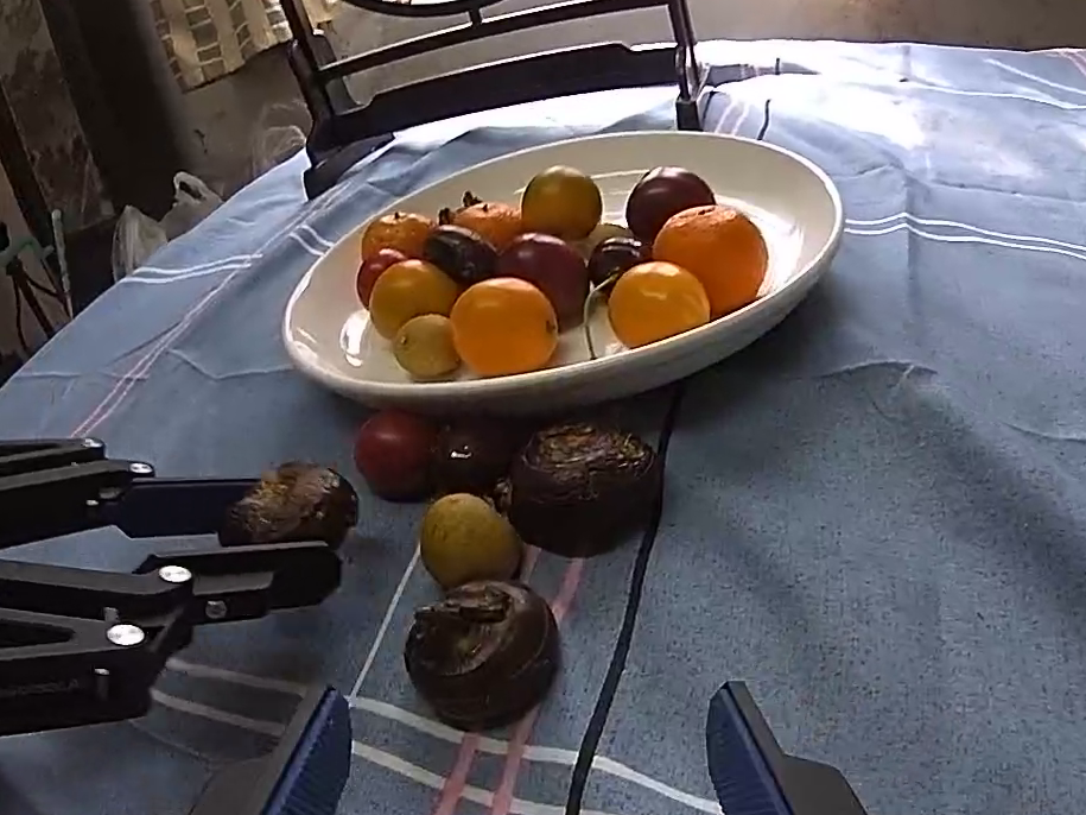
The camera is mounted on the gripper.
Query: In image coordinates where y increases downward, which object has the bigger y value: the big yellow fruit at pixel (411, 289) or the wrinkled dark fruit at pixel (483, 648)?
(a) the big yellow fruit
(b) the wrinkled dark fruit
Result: b
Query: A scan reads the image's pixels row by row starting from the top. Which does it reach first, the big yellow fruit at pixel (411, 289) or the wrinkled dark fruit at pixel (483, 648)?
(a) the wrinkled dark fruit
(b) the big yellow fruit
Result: b
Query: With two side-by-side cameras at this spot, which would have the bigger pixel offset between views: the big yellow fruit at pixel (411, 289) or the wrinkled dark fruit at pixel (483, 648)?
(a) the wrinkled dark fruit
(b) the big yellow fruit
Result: a
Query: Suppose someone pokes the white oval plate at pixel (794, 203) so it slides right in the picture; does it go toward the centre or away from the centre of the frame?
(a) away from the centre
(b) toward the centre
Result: a
